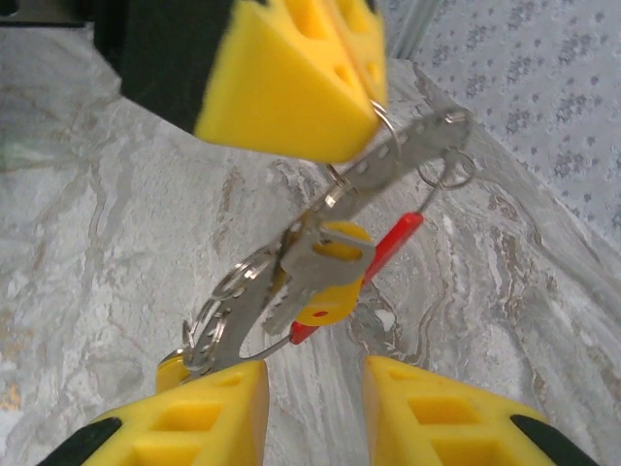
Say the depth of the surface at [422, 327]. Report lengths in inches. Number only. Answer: 13.8
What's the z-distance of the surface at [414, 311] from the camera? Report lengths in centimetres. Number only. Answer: 36.0
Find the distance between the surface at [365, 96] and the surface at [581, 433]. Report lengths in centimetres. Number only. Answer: 38.2
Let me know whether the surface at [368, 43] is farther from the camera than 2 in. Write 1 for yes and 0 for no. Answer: 1
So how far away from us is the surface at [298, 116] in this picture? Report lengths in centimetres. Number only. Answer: 8.4
